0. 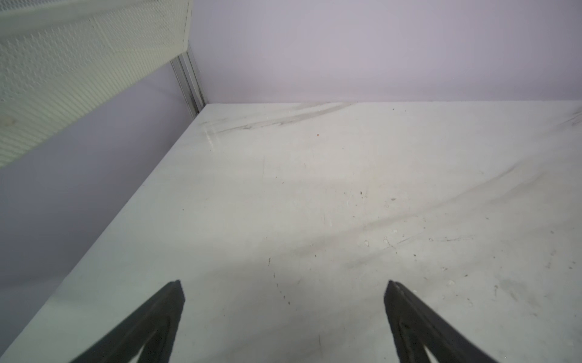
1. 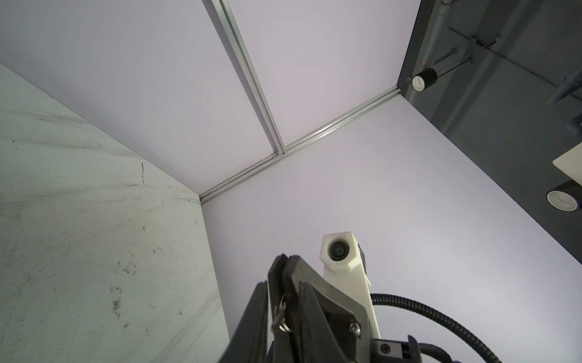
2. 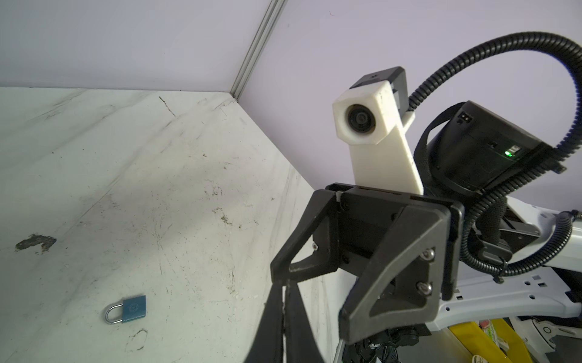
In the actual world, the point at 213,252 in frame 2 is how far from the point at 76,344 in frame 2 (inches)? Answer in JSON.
{"estimate_in": 7.3}
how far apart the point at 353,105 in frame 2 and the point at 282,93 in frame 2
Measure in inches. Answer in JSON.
{"estimate_in": 25.4}
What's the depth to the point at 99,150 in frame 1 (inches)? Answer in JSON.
{"estimate_in": 18.2}
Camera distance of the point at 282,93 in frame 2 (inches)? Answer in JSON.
{"estimate_in": 28.7}
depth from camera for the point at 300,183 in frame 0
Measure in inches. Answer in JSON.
{"estimate_in": 10.3}
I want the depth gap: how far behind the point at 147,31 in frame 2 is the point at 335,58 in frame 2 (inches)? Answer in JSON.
{"estimate_in": 6.5}
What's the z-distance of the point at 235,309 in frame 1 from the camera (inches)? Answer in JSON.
{"estimate_in": 26.9}
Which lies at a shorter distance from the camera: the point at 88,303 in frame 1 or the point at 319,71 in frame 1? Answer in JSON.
{"estimate": "point at 88,303 in frame 1"}
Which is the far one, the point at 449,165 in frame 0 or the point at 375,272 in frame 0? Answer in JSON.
{"estimate": "point at 449,165 in frame 0"}
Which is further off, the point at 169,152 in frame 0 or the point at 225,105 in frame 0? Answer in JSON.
{"estimate": "point at 225,105 in frame 0"}
